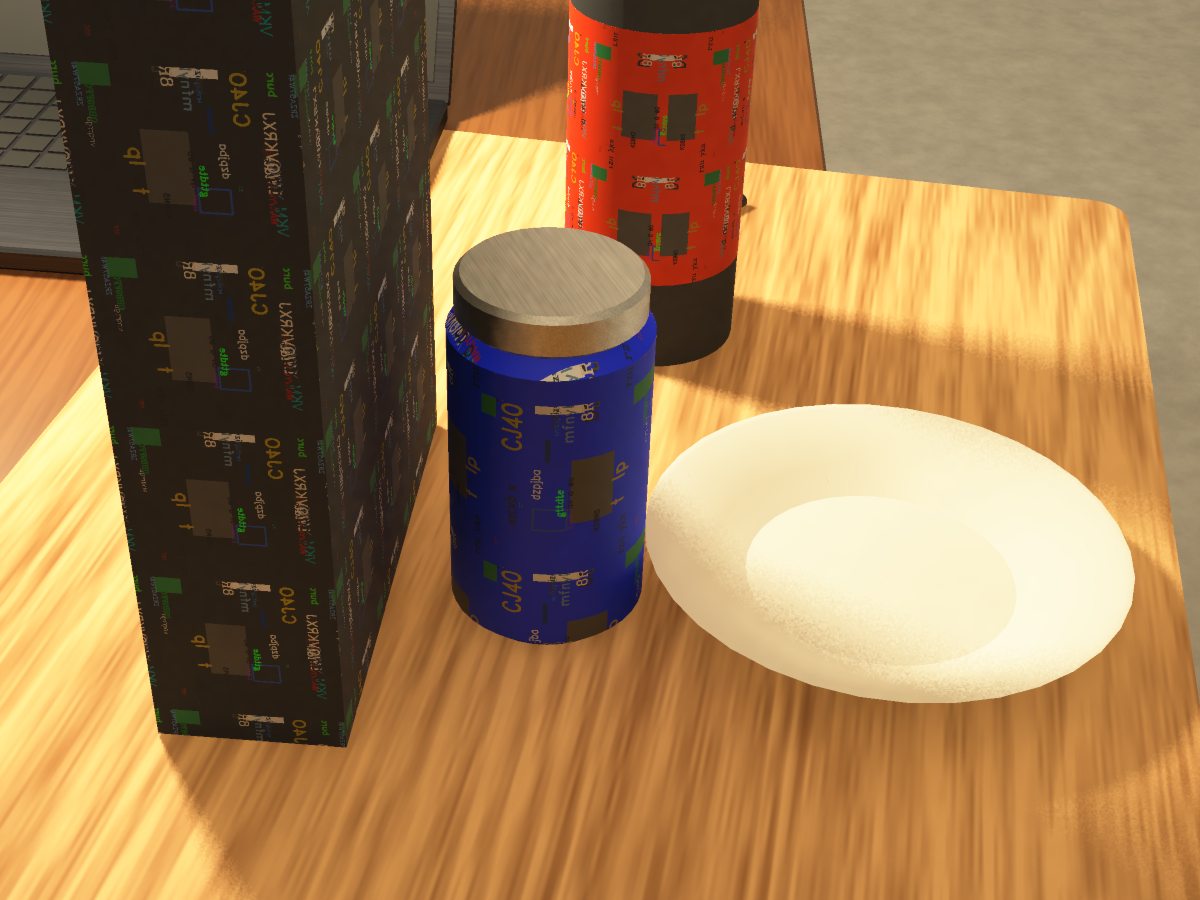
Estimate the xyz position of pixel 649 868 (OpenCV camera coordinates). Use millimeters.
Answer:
(15, 124, 504)

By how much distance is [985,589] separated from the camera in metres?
0.611

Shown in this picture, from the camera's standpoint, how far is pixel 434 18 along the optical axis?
93.3 cm

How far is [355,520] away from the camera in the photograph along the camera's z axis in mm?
529

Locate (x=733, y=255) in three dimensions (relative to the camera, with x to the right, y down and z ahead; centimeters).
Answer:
(5.8, -8.4, 73.2)

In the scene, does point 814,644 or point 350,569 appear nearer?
point 350,569

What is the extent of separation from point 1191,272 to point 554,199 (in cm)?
217.9

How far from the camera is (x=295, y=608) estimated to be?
0.509 metres

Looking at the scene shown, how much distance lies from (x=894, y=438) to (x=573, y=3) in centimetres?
21.4

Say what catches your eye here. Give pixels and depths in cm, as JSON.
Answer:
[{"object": "jar", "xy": [549, 432], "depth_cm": 52.8}]

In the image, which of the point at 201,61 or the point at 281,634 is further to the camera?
the point at 281,634

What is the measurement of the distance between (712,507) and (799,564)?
3.9 centimetres

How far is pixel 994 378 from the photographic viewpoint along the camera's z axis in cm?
73.8

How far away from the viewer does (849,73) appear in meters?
3.459

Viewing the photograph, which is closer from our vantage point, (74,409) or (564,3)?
(74,409)

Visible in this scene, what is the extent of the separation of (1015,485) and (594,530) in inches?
7.27

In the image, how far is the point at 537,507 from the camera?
0.545m

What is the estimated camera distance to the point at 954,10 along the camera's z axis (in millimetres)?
3780
